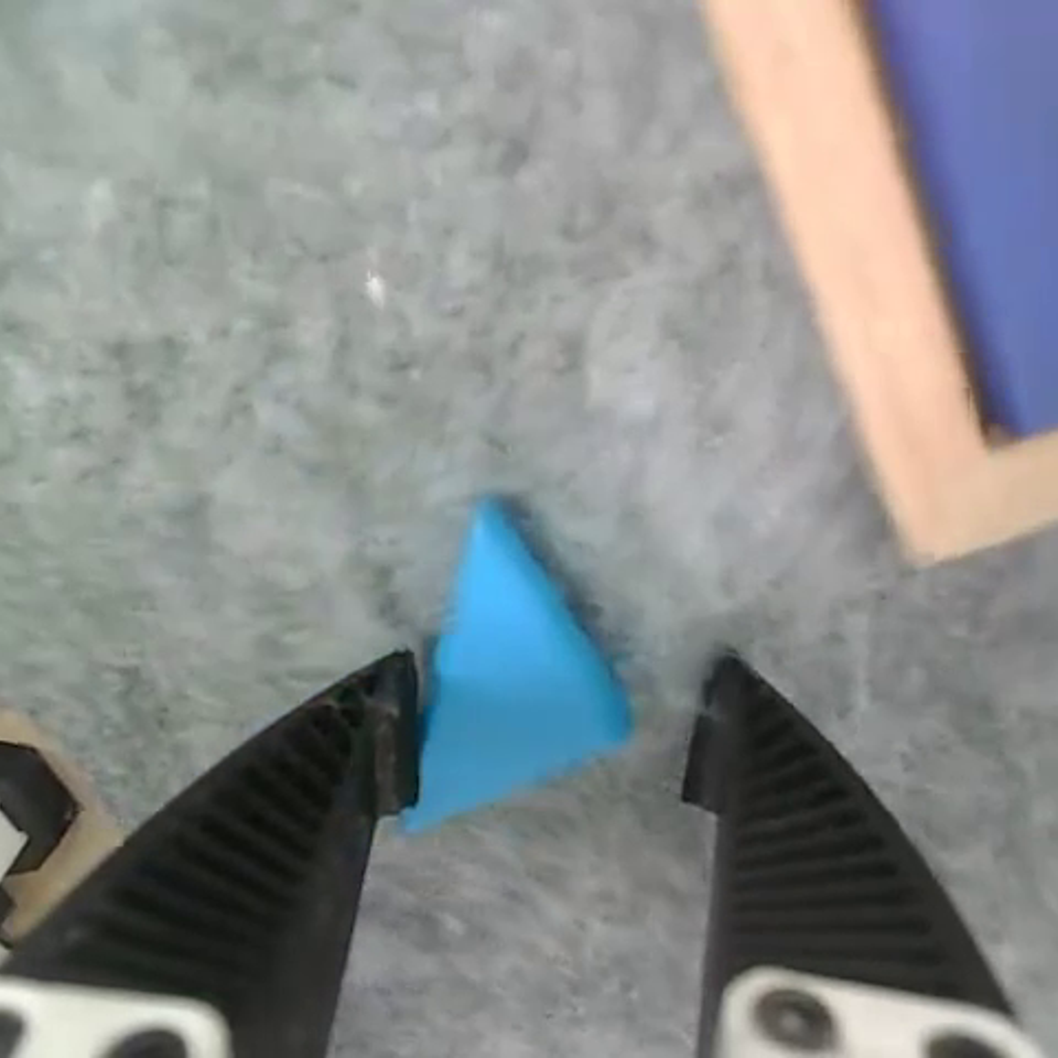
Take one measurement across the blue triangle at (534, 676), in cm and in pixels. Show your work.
Actual span: about 2.3 cm
Opposite edges: (427, 660), (625, 691)
Span in the image = sqrt((625 - 427)^2 + (691 - 660)^2) = 200 px
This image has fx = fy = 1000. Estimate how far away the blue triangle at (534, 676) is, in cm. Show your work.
Depth = focal length * actual span / span in the image = 1000 * 2.3 / 200 = 11.5 cm
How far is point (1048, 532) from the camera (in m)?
0.11
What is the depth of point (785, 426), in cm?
10.3
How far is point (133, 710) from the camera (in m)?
0.13
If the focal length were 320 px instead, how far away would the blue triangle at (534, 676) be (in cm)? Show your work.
Depth = focal length * actual span / span in the image = 320 * 2.3 / 200 = 3.7 cm
